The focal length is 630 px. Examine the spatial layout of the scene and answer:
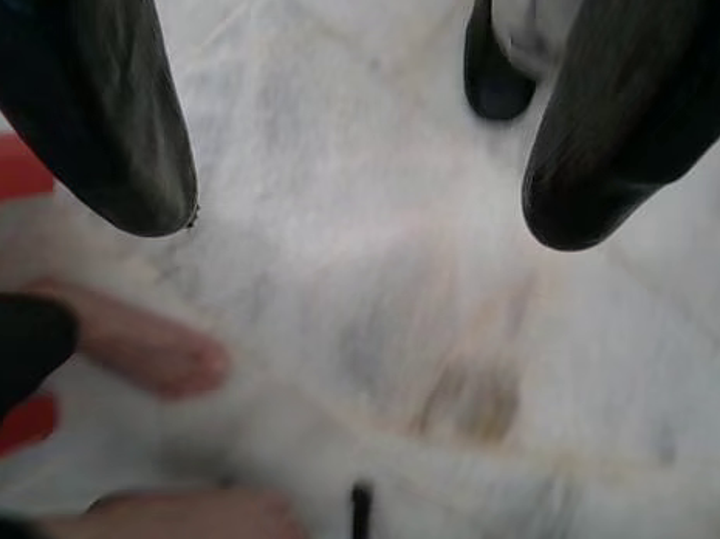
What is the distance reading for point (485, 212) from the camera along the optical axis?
65.5cm

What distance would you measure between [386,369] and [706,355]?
0.348 m

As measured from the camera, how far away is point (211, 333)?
65.4cm

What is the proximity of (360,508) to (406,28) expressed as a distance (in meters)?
0.498

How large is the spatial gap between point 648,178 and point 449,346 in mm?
595

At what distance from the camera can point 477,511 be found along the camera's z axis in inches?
27.13

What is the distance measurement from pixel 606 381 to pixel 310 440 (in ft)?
1.062

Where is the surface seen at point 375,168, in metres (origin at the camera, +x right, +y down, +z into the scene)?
(0.015, -0.103, 0.640)

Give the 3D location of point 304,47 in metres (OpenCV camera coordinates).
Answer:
(-0.055, -0.219, 0.618)

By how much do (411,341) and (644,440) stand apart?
0.923 ft

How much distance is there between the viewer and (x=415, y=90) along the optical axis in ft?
2.076

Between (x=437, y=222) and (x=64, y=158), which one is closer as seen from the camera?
(x=64, y=158)

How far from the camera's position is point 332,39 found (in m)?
0.618

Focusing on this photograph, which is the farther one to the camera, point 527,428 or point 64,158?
point 527,428

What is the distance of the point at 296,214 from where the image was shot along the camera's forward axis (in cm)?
64.1

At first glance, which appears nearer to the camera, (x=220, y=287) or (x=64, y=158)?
(x=64, y=158)

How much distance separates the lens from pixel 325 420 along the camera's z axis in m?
0.671

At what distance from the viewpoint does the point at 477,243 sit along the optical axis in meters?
0.658

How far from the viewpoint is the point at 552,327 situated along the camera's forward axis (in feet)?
2.209

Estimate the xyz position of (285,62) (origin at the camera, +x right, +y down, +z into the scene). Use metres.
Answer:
(-0.074, -0.204, 0.619)

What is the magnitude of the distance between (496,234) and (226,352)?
0.302 meters
